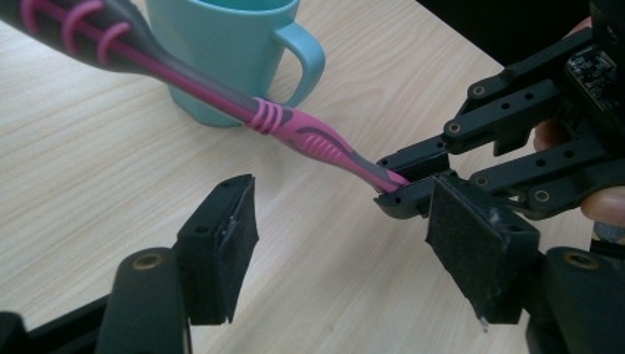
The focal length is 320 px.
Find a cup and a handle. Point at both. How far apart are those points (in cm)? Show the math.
Cup: pixel (229, 36), depth ≈ 16.0 cm
Handle: pixel (292, 36), depth ≈ 16.9 cm
Gap in the image plane ≈ 3.2 cm
Depth gap = 16.9 - 16.0 = 0.9 cm
Straight-line distance = √(gap in the image plane² + depth gap²) = √(3.2² + 0.9²) = 3.3 cm
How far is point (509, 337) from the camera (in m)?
0.22
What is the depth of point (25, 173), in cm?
18.3
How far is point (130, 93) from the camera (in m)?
0.23
